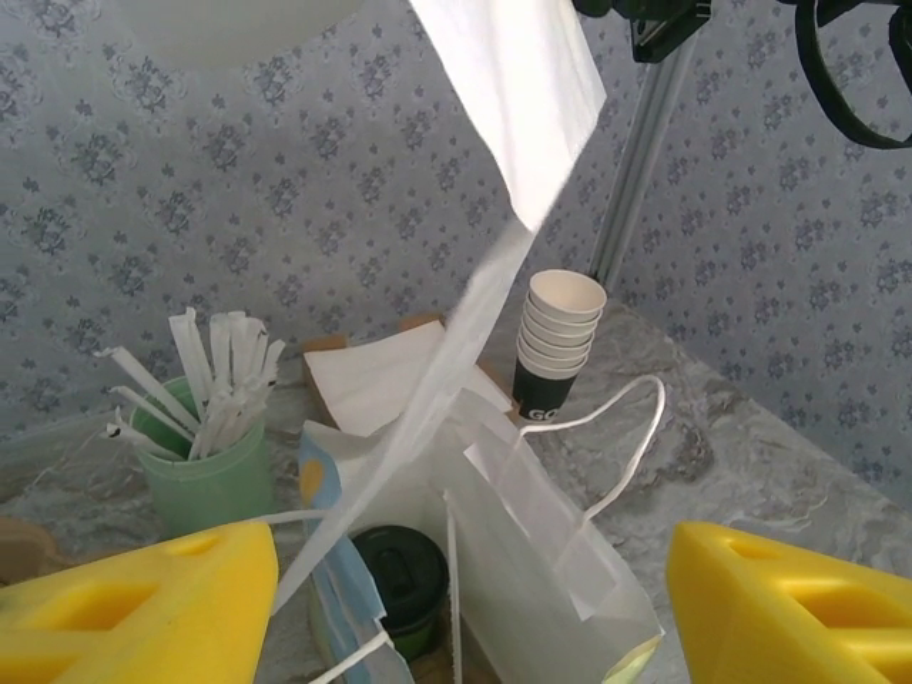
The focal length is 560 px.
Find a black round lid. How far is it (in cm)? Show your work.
Position in the image: (406, 563)
Opposite edges: (390, 526), (424, 620)
Size in the image = √((424 - 390)² + (620 - 526)²) = 100 px
Actual size ≈ 7.6 cm
Distance from the camera = focal length × actual size / size in the image = 560 × 7.6 / 100 = 42.6 cm
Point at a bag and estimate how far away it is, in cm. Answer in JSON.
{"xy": [556, 609], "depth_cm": 32.9}
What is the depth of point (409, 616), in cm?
39.5
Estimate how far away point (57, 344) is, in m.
0.60
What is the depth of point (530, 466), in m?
0.34
